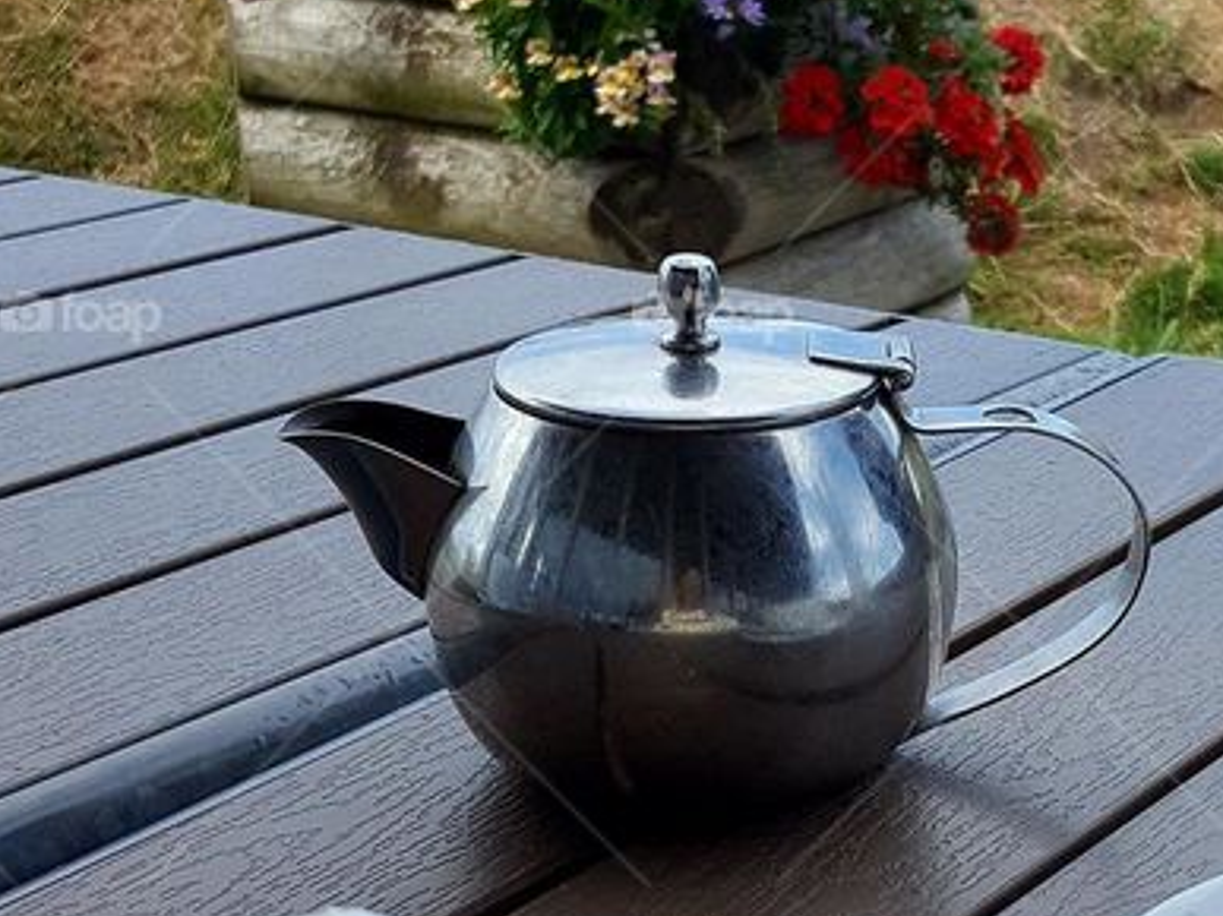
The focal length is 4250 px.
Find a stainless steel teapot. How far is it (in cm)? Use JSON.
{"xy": [696, 548], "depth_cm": 73.8}
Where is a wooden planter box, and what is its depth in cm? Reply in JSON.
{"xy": [456, 156], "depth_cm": 208.2}
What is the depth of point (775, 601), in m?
0.740
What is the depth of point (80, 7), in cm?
283.5
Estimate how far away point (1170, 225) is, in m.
2.728
